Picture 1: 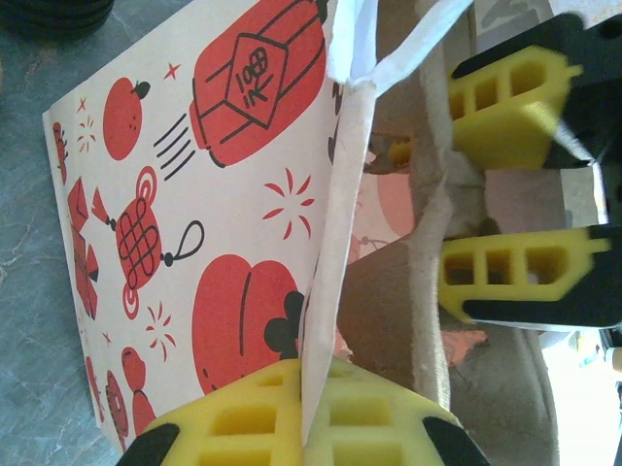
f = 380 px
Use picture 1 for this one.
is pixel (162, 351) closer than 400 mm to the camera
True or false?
True.
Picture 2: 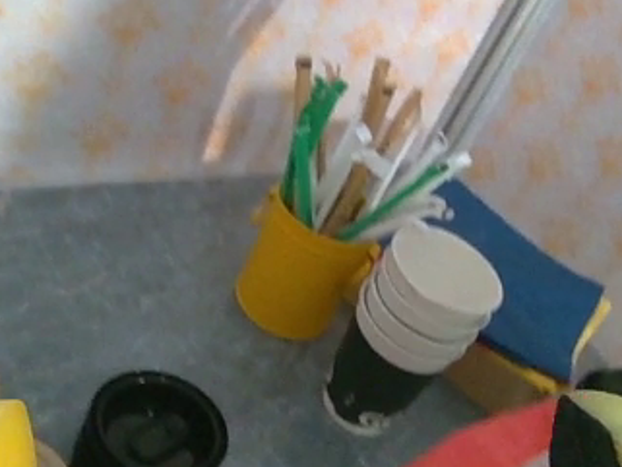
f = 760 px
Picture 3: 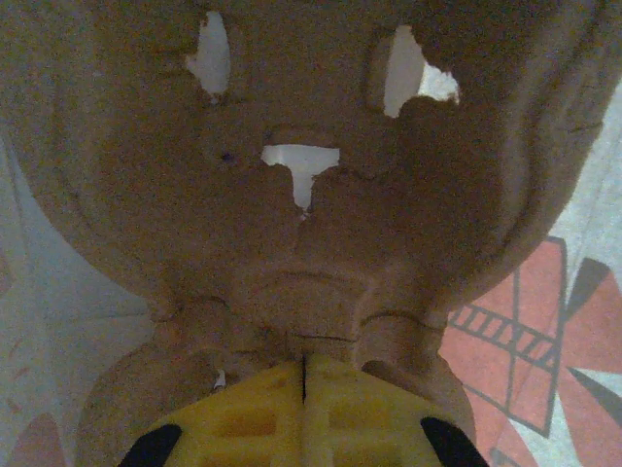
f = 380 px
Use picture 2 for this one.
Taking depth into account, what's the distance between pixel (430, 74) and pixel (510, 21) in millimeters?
Roughly 114 mm.
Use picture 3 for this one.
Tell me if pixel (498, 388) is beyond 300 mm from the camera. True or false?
False.
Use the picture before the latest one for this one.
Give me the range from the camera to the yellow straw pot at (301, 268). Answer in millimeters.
I'd say 632 mm.
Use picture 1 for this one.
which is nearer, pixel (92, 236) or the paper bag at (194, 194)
It's the paper bag at (194, 194).
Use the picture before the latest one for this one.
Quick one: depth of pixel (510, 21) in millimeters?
I'd say 916 mm.
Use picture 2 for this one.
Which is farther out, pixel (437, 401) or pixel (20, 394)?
That's pixel (437, 401).
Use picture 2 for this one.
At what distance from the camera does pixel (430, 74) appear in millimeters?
Approximately 941 mm.
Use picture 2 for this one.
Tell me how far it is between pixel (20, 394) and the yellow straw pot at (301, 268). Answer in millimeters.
~233 mm
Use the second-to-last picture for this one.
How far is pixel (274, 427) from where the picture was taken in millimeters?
About 601 mm.
